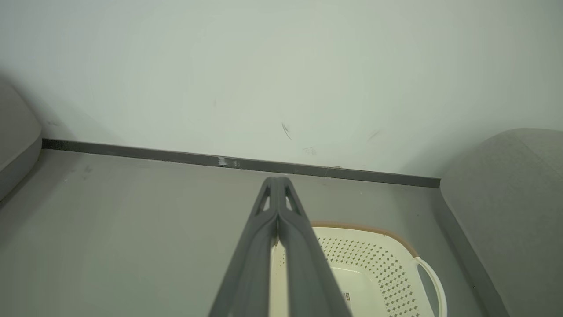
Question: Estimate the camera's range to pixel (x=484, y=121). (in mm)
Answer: 552 millimetres

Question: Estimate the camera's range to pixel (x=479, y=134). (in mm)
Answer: 579 millimetres

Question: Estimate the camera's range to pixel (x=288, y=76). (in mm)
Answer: 507 millimetres

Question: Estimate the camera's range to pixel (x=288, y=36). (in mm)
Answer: 452 millimetres

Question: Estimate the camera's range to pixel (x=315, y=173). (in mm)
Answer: 708 millimetres

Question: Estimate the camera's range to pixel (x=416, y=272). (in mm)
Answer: 384 millimetres

